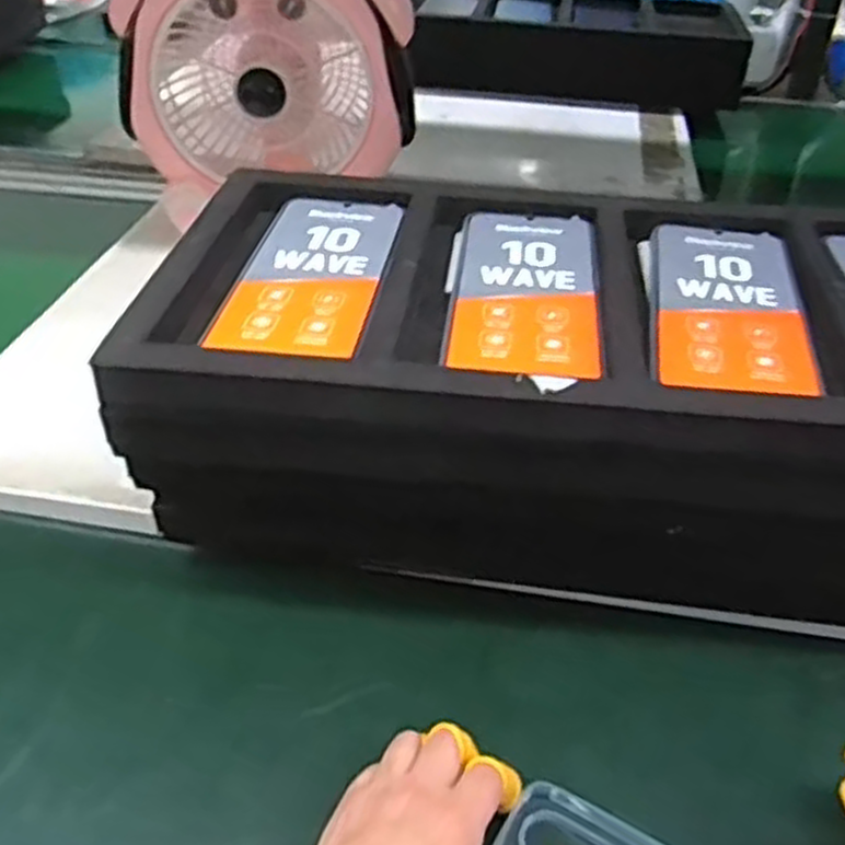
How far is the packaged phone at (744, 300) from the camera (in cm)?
46.6
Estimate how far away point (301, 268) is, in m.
0.474
